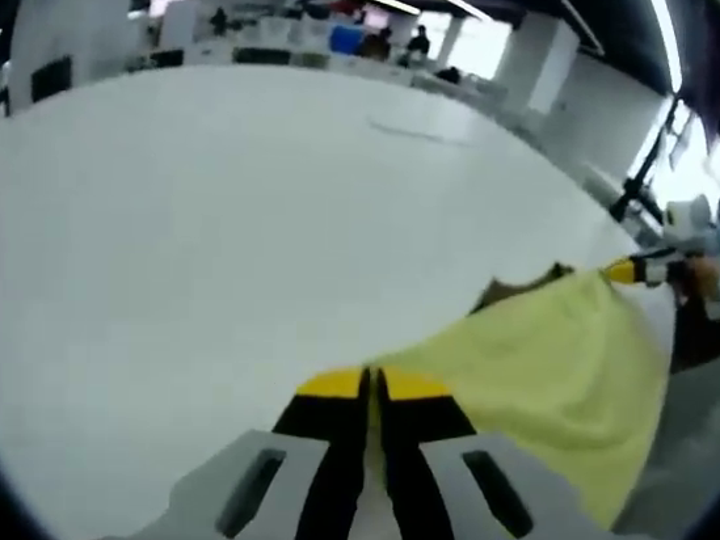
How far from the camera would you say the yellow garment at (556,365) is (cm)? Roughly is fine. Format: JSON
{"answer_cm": 16}
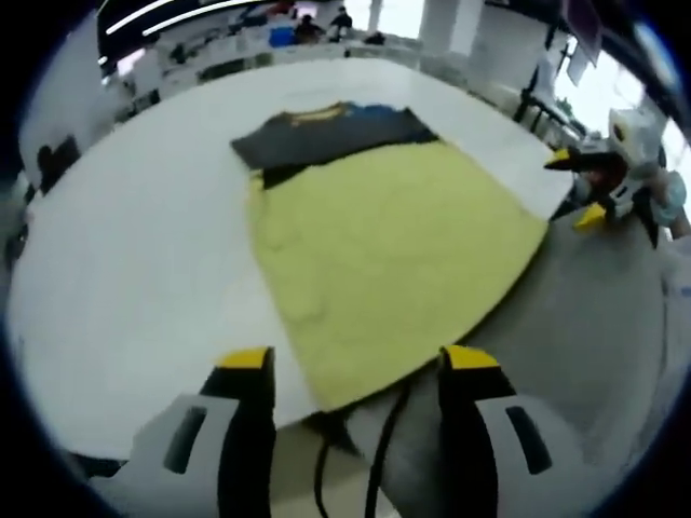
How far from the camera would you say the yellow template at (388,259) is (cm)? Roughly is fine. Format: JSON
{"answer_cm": 21}
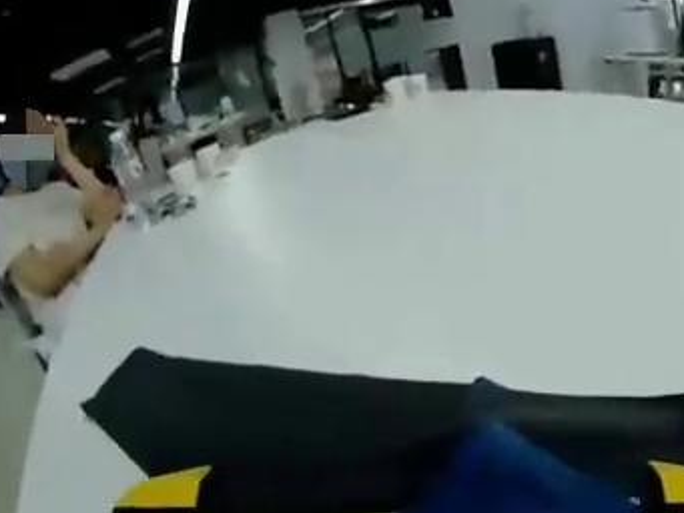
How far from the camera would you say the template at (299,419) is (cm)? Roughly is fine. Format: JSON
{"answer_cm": 23}
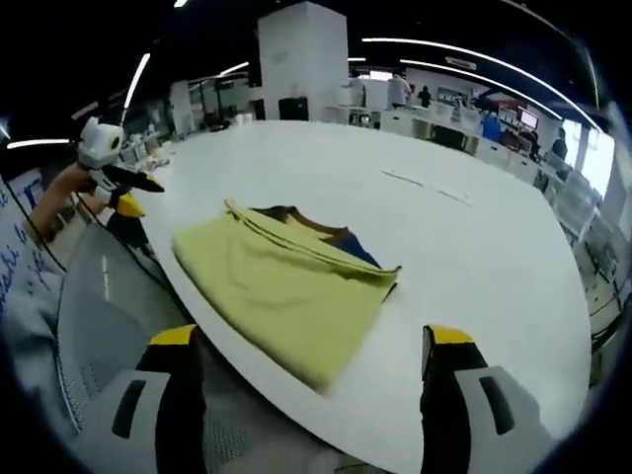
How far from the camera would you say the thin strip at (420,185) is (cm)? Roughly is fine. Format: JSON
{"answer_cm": 50}
